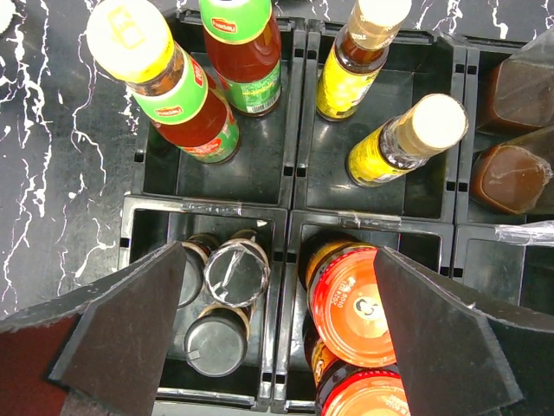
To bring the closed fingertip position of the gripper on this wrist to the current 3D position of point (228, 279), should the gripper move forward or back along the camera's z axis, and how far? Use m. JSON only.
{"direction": "forward", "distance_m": 0.065}

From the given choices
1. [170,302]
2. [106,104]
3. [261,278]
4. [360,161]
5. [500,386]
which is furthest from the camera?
[106,104]

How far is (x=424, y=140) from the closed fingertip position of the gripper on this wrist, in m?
0.10

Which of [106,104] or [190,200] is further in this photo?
[106,104]

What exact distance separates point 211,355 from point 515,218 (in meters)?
0.29

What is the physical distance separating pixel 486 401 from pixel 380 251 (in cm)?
7.8

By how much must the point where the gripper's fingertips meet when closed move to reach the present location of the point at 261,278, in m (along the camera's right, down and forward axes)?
(-0.010, 0.023, 0.065)

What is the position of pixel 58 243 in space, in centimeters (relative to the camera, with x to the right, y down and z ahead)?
(-21.5, 3.0, 32.6)

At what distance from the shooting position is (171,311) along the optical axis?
13.4cm

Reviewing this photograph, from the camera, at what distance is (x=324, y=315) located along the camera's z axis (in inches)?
7.22

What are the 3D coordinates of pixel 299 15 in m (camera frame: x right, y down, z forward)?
(0.019, -0.194, 0.332)

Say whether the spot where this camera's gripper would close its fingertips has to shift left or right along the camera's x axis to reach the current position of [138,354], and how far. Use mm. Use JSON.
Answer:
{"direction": "left", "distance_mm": 42}

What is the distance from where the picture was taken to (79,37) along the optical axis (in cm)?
33.0

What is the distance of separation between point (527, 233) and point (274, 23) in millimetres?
229

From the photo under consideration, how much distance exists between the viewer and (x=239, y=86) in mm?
250

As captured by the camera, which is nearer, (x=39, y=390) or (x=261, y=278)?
(x=39, y=390)

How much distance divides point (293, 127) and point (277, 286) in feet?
0.38

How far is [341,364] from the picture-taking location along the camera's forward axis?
21.0cm

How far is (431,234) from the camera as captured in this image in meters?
0.24

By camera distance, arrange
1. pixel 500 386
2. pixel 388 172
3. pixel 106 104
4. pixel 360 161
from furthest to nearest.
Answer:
1. pixel 106 104
2. pixel 360 161
3. pixel 388 172
4. pixel 500 386

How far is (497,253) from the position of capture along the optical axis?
322mm

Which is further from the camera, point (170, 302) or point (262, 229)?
point (262, 229)

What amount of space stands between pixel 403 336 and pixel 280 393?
166 mm

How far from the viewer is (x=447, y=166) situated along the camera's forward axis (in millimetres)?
251

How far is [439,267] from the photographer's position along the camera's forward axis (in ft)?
0.80

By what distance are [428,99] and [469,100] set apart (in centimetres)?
10.5

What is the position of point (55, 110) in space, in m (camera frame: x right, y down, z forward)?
(-0.220, -0.099, 0.329)
